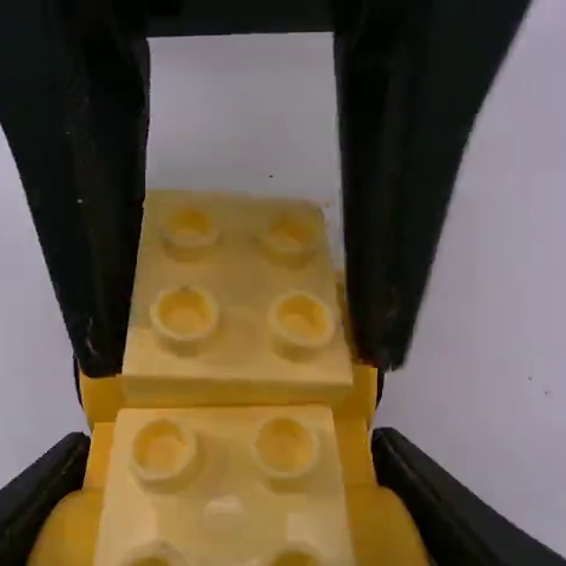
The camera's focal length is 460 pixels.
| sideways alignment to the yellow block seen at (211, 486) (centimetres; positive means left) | +0.3 |
